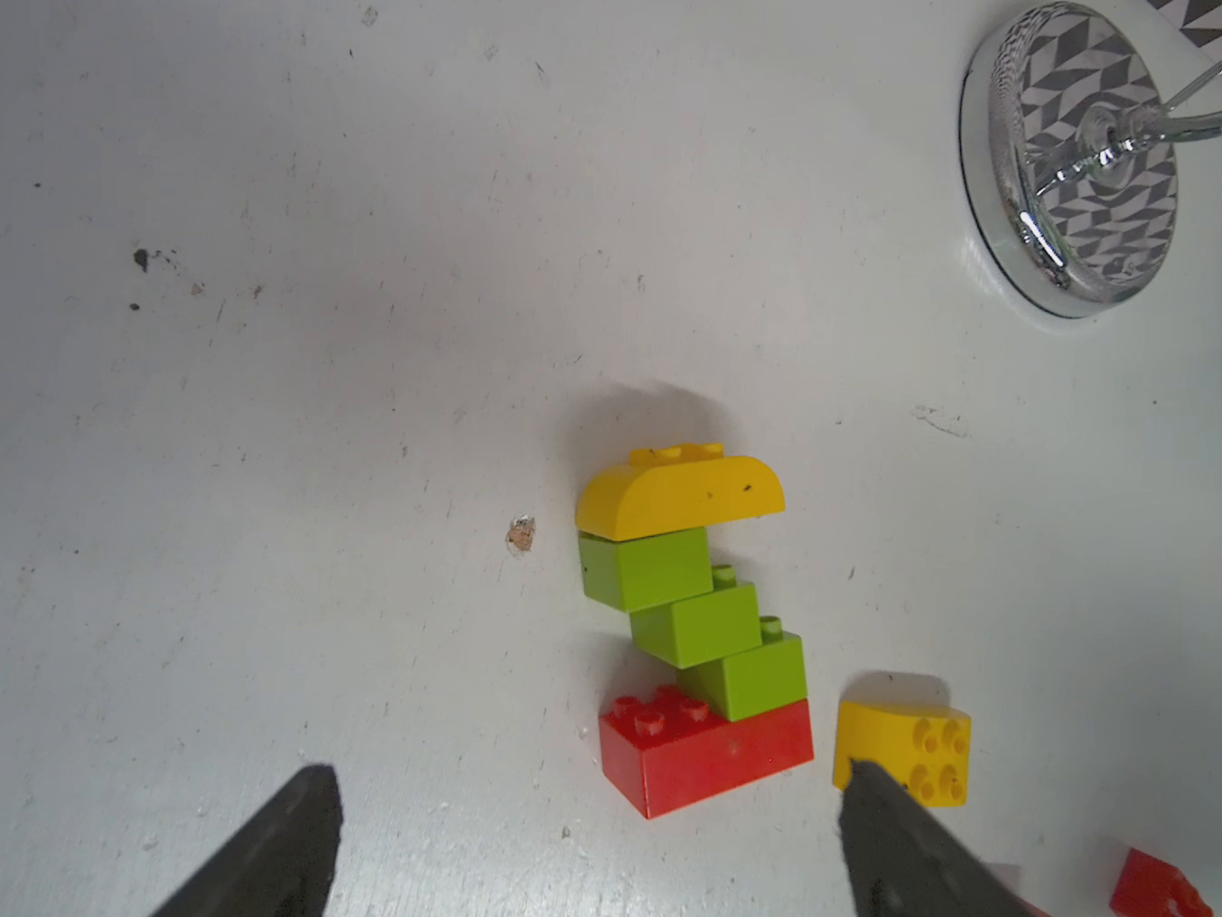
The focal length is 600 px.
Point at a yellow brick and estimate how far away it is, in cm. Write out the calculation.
Position in the image: (913, 739)
Edge pixels: (836, 750), (968, 758)
Size in pixels = √((968 − 836)² + (758 − 750)²) = 132 px
Real size ≈ 5.4 cm
Distance from the camera = focal length × real size / size in pixels = 600 × 5.4 / 132 = 24.5 cm
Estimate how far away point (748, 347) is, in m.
0.249
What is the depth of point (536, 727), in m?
0.203
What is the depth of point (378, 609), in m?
0.188
